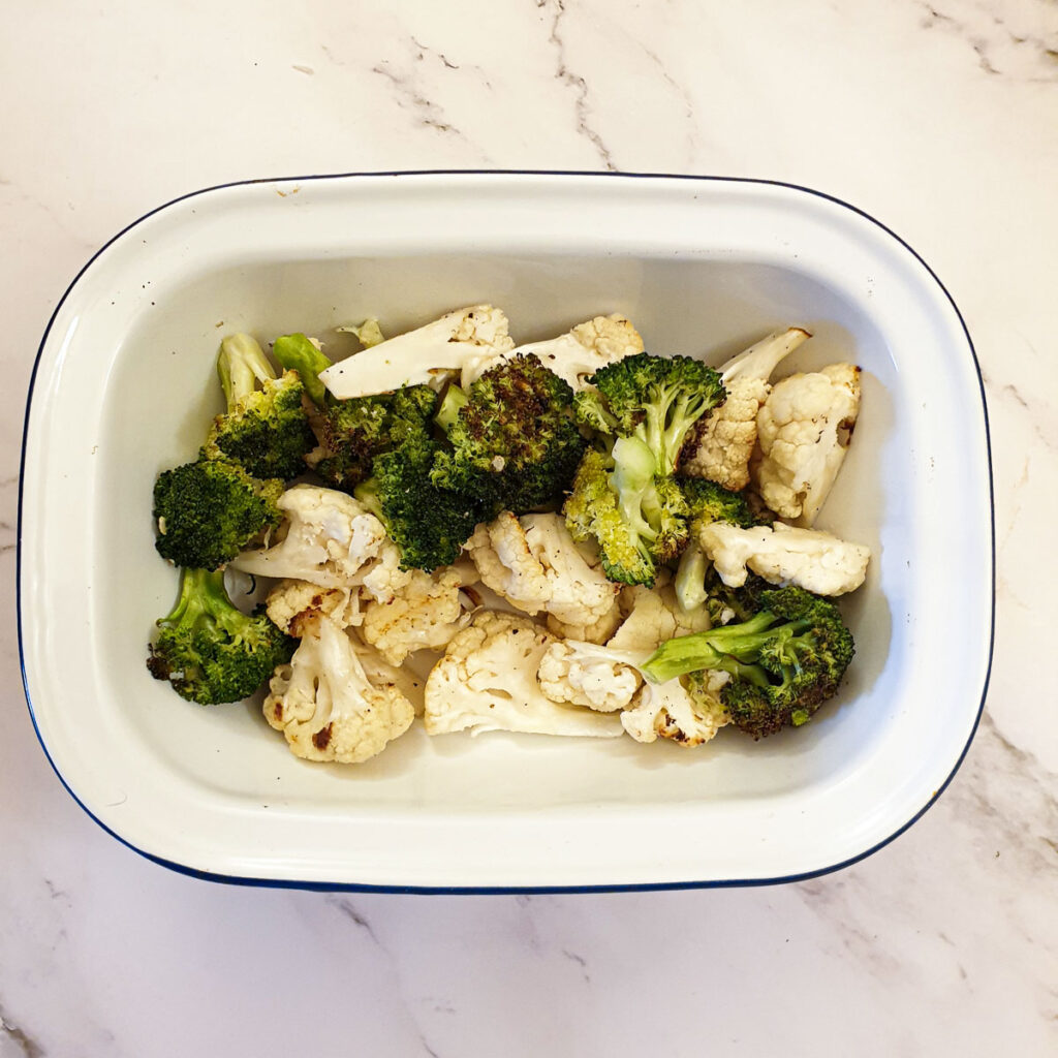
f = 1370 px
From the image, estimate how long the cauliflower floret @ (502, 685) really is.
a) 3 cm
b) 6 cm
b
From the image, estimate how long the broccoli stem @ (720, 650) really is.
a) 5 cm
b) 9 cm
a
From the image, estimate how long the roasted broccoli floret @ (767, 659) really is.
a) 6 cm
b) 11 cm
a
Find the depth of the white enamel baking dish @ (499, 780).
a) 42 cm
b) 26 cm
a
